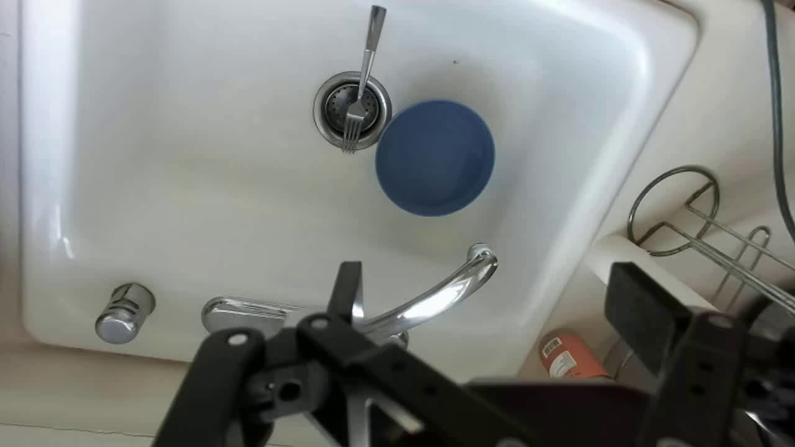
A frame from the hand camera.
**What is the distance between the chrome faucet near <227, 312> and the fork near <354, 115>, measured point to point (inches)?**
12.8

**The blue bowl near <435, 154> width (inches)?**
6.7

